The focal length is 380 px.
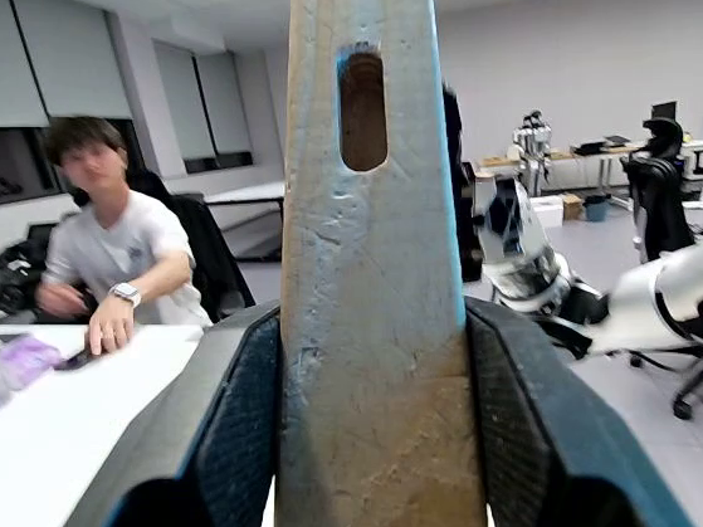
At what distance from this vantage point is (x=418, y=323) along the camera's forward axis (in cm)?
7.8

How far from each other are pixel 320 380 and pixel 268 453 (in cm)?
1.6

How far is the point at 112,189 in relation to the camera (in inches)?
40.70

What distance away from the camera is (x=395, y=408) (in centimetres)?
7.5

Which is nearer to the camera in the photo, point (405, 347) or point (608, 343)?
point (405, 347)

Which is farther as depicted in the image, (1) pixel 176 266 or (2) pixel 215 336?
(1) pixel 176 266

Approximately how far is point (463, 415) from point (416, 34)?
0.287 ft

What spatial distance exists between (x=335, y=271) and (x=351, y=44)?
0.056m

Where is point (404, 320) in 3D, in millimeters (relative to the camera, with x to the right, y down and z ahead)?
(11, 12, 78)

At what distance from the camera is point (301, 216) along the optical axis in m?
0.086

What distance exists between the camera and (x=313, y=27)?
0.316ft

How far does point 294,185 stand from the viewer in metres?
0.088

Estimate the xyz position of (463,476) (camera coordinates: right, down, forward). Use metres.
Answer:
(0.021, 0.040, 0.070)

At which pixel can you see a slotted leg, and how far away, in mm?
(370, 244), 83 mm

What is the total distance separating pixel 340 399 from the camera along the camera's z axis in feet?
0.248

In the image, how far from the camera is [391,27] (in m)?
0.095

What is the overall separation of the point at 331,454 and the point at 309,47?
9.3 centimetres

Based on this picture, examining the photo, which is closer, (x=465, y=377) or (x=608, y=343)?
(x=465, y=377)
